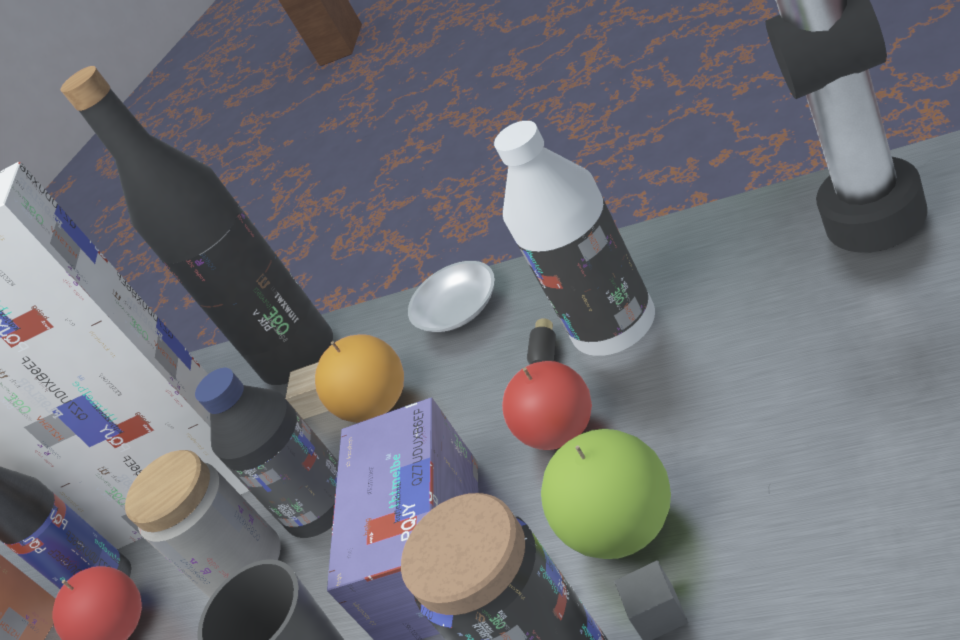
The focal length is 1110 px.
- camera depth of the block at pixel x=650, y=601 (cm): 61.8
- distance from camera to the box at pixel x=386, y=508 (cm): 69.3
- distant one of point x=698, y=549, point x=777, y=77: point x=777, y=77
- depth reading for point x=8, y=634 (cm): 83.8
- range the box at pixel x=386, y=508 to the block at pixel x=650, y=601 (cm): 17.5
